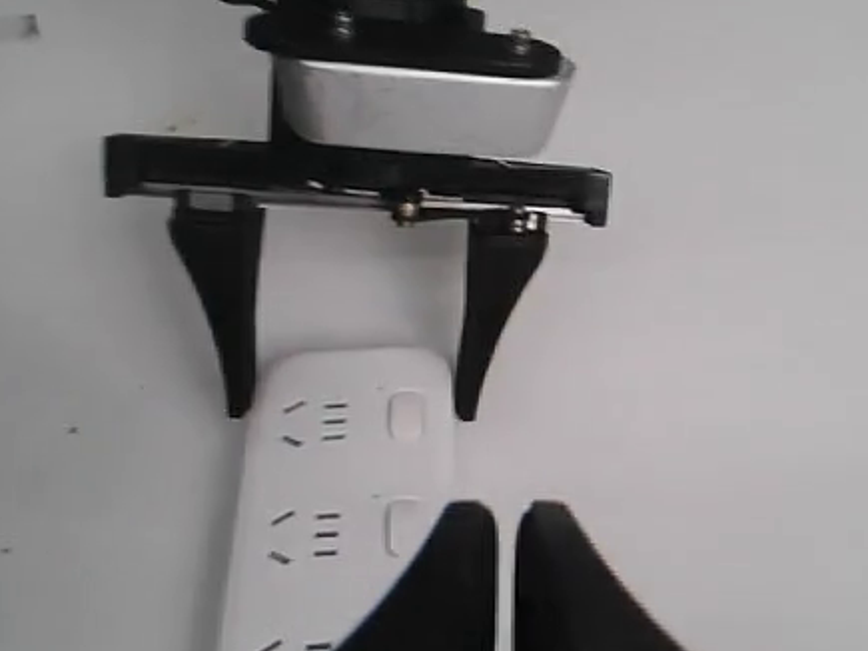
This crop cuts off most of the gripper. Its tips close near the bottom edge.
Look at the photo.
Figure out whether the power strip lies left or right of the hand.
Left.
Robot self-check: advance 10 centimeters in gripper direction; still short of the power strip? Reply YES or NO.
YES.
